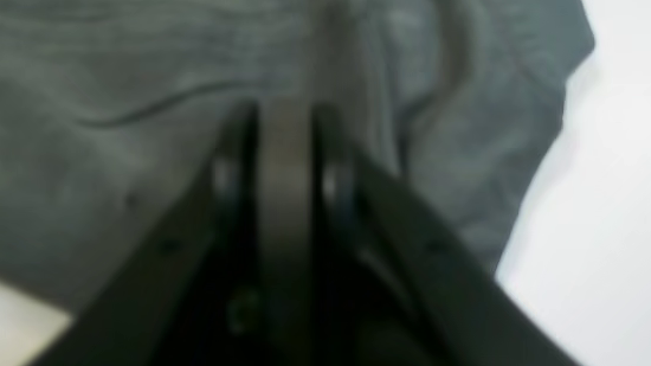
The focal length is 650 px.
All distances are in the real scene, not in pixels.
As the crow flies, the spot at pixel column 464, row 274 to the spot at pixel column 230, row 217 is 33 millimetres.
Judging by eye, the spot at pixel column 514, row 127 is 138 millimetres from the camera.
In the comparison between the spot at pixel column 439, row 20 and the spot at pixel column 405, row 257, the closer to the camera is the spot at pixel column 405, row 257.
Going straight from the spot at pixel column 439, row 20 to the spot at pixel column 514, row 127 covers 28 millimetres.
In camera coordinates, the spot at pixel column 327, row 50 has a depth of 135 millimetres.
